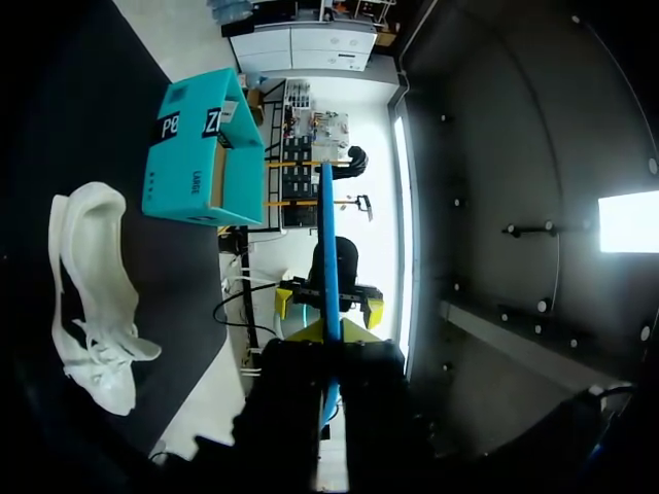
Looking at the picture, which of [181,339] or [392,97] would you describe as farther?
[392,97]

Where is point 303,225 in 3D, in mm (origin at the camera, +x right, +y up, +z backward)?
(-405, 211, -2822)

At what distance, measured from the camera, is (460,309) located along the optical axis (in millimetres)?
2565

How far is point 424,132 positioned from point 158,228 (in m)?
3.846

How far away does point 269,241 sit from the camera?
10.109 feet

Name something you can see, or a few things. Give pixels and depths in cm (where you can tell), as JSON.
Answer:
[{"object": "shoe", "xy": [93, 292]}, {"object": "teal shoebox", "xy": [201, 148], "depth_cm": 28.0}, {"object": "insole", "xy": [327, 236], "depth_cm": 10.6}]

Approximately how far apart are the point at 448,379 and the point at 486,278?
2115mm

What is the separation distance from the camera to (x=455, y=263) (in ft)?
10.499

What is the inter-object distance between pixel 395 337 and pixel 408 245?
160.9cm

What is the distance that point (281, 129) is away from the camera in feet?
8.623

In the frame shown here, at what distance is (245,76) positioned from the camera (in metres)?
2.121

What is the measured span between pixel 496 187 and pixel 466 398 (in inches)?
131.52

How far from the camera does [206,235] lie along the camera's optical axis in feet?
1.858

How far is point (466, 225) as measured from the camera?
2.892m

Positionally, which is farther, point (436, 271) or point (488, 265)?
point (436, 271)

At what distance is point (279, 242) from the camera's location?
310.2 cm

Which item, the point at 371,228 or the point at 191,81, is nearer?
the point at 191,81

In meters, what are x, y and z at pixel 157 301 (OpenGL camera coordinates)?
(-0.344, -0.115, -0.304)
